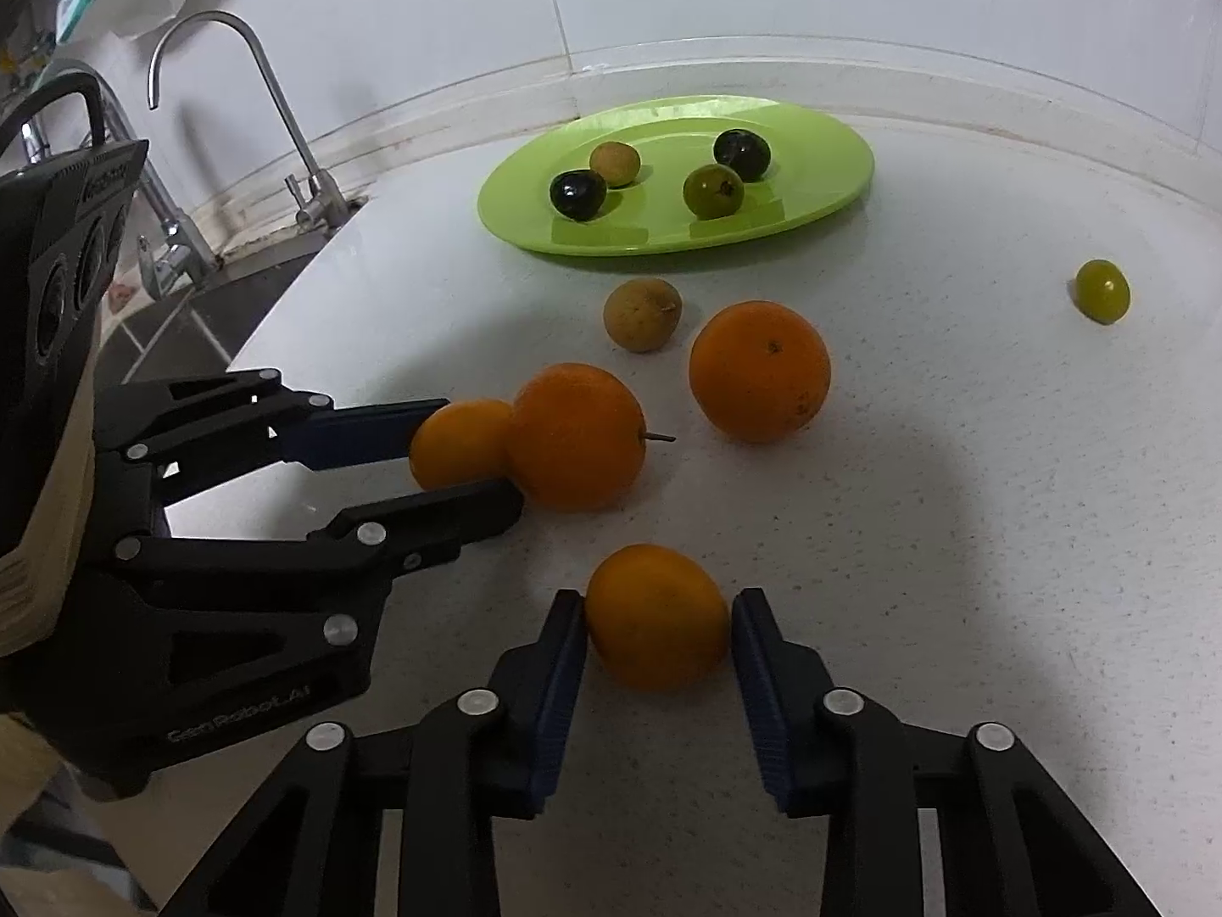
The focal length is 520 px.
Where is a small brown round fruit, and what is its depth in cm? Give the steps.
Location: (644, 310)
Opposite edges: (603, 315), (680, 315)
Span in the image = 680 - 603 = 77 px
Real span ≈ 2.7 cm
Depth = focal length * real span / span in the image = 520 * 2.7 / 77 = 18.2 cm
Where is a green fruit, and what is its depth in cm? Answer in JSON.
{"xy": [715, 191], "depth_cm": 20.7}
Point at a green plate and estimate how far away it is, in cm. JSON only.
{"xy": [818, 172], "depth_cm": 23.3}
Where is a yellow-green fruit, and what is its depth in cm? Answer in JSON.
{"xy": [616, 160], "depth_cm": 24.6}
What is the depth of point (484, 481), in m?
0.137
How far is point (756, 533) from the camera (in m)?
0.141
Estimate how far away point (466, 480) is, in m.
0.141
